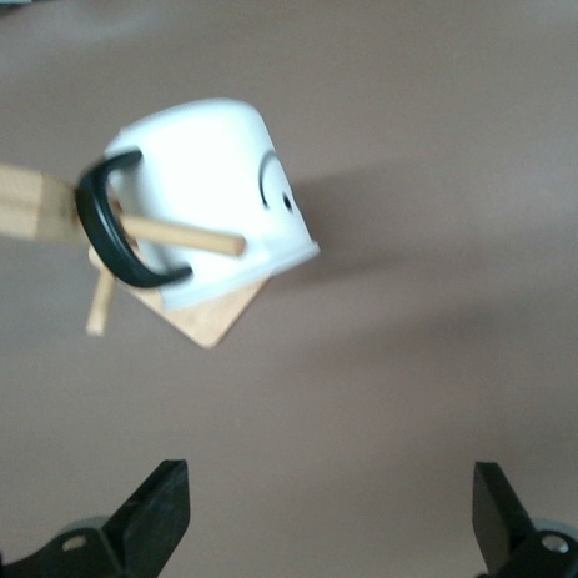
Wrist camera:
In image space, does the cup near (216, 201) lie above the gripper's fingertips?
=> yes
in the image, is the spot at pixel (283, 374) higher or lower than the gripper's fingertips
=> higher
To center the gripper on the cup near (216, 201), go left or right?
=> left
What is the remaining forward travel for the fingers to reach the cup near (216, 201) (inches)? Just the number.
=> 3.0
